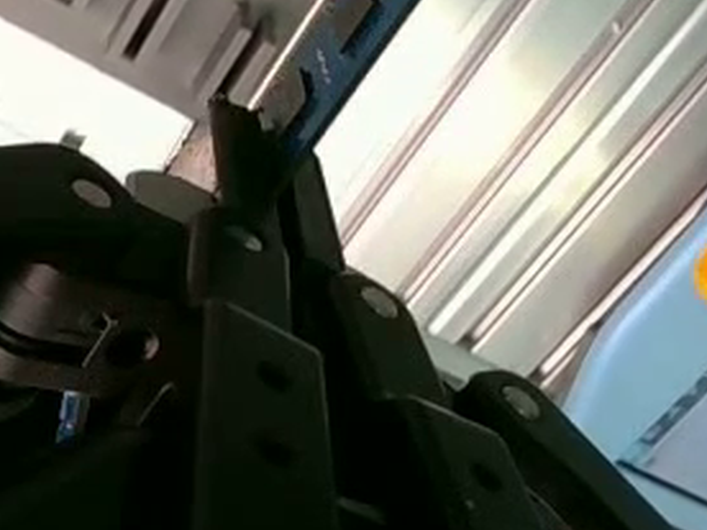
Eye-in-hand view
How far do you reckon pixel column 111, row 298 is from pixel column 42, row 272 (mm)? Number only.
9
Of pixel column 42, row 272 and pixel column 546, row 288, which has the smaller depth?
pixel column 42, row 272
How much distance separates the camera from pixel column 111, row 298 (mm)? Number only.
113
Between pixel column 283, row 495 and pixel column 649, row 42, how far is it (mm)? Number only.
355
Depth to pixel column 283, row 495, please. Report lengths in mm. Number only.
84
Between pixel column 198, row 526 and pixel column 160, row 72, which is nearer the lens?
pixel column 198, row 526
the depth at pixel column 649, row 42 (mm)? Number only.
404
